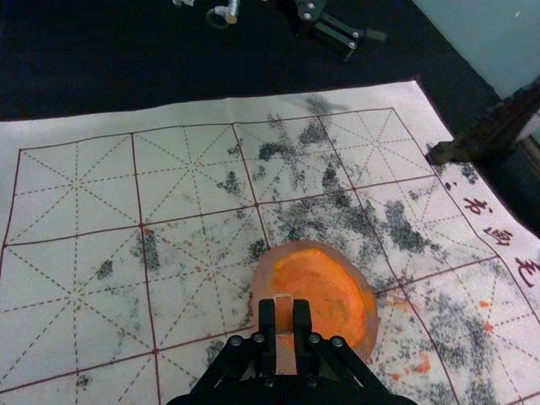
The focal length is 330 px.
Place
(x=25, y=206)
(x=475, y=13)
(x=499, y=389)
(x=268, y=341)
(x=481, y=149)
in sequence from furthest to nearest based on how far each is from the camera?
1. (x=475, y=13)
2. (x=481, y=149)
3. (x=25, y=206)
4. (x=499, y=389)
5. (x=268, y=341)

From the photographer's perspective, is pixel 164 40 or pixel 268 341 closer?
pixel 268 341

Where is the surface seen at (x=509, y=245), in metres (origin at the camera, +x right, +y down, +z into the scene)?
(0.221, 0.039, 0.302)

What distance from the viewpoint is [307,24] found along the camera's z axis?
0.851ft

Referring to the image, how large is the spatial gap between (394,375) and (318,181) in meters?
0.17

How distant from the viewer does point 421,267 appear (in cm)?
28.3

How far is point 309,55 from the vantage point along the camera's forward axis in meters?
0.42

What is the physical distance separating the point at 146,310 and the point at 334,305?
13.7 cm

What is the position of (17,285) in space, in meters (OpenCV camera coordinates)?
(-0.179, 0.059, 0.235)

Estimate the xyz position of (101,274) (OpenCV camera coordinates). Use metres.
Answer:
(-0.124, 0.054, 0.246)

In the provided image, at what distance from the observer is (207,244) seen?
0.27 m

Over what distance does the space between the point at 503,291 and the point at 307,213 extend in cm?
17.5

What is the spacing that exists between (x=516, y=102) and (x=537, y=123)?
0.03 metres

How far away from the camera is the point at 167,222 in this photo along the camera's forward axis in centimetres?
27.6

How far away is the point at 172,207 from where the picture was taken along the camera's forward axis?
284 millimetres

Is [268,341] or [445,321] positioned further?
[445,321]

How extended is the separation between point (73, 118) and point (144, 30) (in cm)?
15.8

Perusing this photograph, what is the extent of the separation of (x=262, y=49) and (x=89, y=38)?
20.4 cm

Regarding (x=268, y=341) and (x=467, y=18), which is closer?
(x=268, y=341)

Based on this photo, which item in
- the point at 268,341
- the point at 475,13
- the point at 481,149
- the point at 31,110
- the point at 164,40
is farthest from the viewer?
the point at 475,13

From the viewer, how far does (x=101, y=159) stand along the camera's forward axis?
11.74 inches

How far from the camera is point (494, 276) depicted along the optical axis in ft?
0.92

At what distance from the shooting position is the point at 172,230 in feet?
0.90
